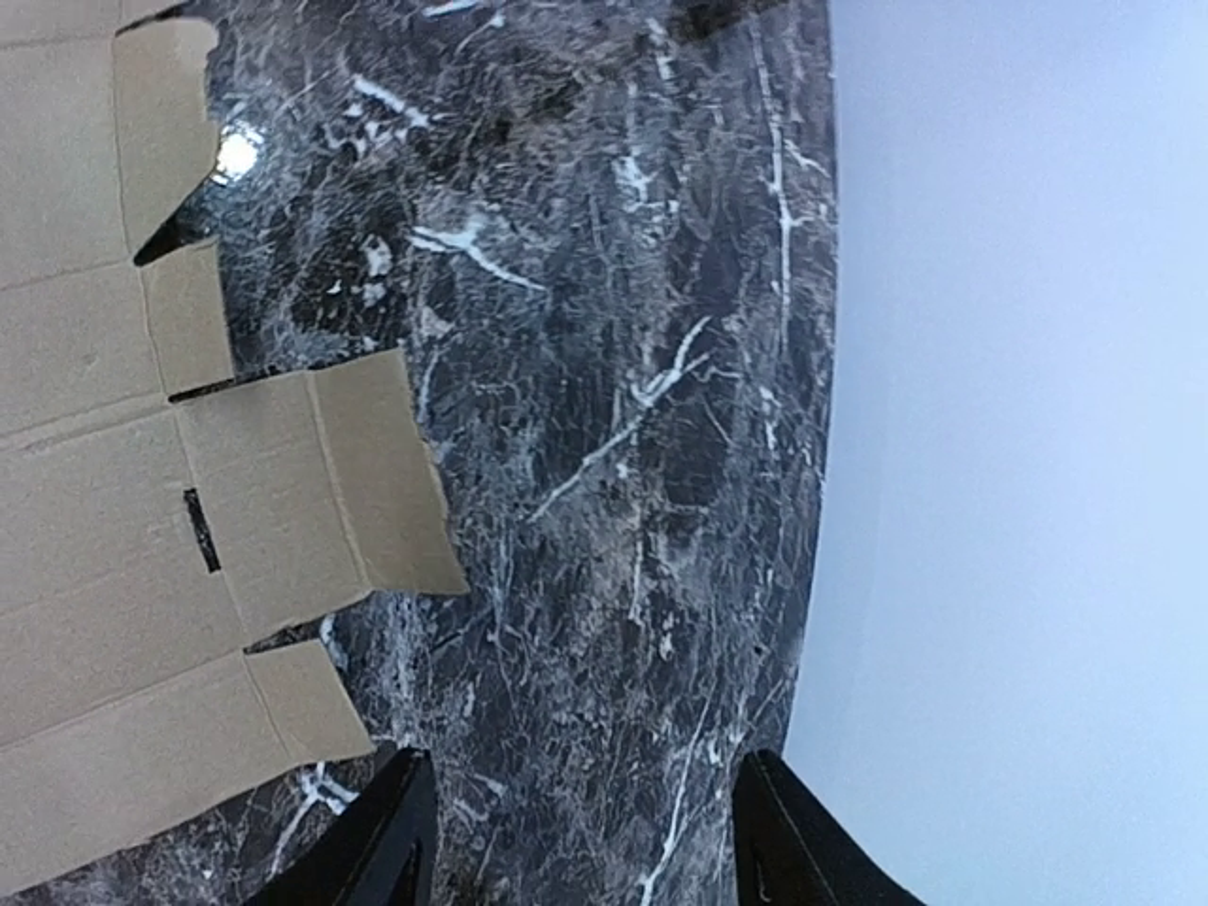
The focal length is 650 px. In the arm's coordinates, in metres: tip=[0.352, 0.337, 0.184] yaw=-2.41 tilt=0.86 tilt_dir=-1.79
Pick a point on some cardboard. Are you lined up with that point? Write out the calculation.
Cardboard: pixel (185, 529)
Where the gripper would land if lowered vertically: (278, 602)
Error right in the picture: about -0.033 m
Error up in the picture: about 0.029 m
Picture right, in the arm's axes = (cos(yaw), sin(yaw)) = (cos(-2.41), sin(-2.41)) = (-0.744, -0.668)
Picture up, in the arm's axes = (-sin(yaw), cos(yaw)) = (0.668, -0.744)
Move = error right * picture right + error up * picture up = -0.033 * (-0.744, -0.668) + 0.029 * (0.668, -0.744) = (0.044, 0.000) m
Goal = tip + move = (0.352, 0.337) + (0.044, 0.000) = (0.396, 0.337) m
Length of the move = sqrt(0.044^2 + 0.000^2) = 0.044 m
Lined up (within 0.02 m)? 0.044 >= 0.02, so no
